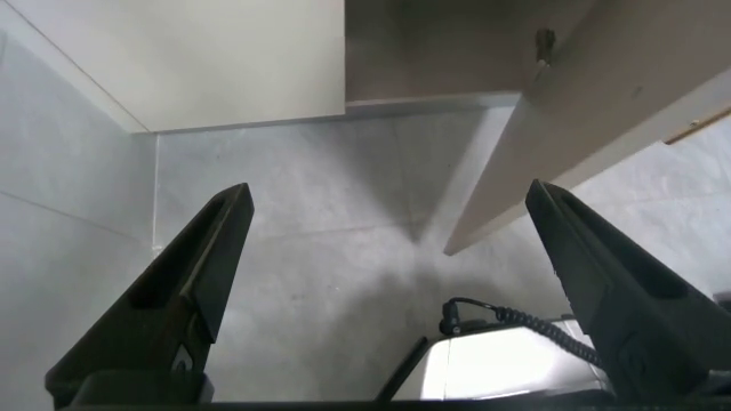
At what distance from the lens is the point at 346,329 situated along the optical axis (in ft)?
2.460

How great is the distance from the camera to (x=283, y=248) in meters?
0.791

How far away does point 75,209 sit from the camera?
1.844 ft

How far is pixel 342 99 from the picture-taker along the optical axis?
2.329 ft

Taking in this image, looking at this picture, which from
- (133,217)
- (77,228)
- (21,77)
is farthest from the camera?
(133,217)

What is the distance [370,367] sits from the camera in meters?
0.732

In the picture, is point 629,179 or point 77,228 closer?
point 77,228

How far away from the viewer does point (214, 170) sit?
2.713 feet

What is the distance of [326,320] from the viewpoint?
753 millimetres

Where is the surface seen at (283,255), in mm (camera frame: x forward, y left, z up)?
(787, 168, -97)

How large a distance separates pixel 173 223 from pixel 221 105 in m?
0.287

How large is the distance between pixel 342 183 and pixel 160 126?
0.379 m

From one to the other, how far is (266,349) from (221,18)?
22.96 inches

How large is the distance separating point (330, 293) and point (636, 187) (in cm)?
76.5

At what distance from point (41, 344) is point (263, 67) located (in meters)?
0.491

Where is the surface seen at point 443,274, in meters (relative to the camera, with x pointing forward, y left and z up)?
(0.789, -0.170, -0.139)

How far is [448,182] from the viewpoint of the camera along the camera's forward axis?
0.849m

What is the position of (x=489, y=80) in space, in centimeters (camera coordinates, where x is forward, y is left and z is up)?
(77.3, -26.3, 26.9)

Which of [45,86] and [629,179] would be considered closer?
[45,86]

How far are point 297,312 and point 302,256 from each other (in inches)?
4.52

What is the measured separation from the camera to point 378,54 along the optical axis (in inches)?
30.80

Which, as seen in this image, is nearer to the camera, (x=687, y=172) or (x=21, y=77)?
(x=21, y=77)

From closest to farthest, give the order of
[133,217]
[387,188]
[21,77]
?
[21,77] < [133,217] < [387,188]
